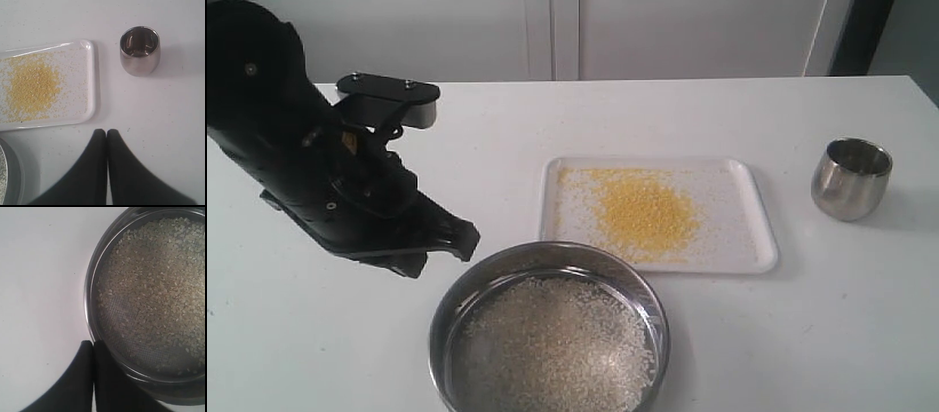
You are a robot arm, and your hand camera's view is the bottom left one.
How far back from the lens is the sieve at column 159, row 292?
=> The camera is 234 mm from the sieve at column 159, row 292.
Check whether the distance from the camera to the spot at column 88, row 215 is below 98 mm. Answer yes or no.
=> no
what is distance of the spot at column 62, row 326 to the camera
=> 241 mm or so.
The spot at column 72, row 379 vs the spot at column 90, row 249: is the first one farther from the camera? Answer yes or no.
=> no
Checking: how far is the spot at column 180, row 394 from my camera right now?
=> Depth: 220 mm.
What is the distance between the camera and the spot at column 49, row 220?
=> 232 mm from the camera.
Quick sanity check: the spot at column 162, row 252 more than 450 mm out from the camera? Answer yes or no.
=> no
